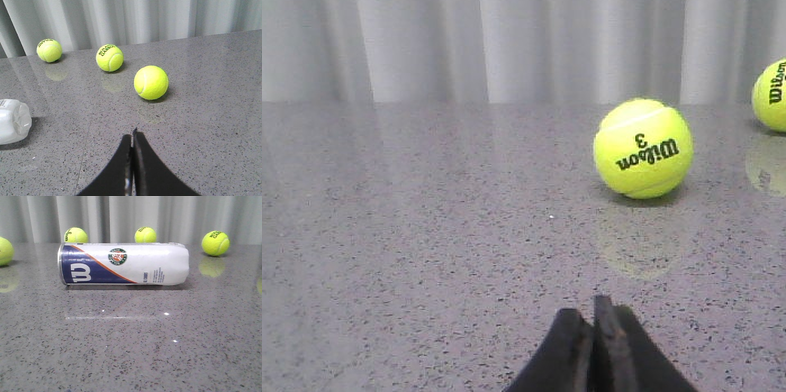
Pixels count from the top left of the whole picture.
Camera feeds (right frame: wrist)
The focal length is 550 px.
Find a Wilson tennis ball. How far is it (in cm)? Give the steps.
Position in the image: (643, 147)
Opposite edges: (593, 148), (693, 148)
Size in pixels = 693 - 593 = 100 px
Real size ≈ 6.7 cm
Depth = focal length × real size / size in pixels = 550 × 6.7 / 100 = 36.9 cm
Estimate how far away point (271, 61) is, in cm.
66.3
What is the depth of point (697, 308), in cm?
26.6
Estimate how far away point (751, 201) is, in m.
0.380
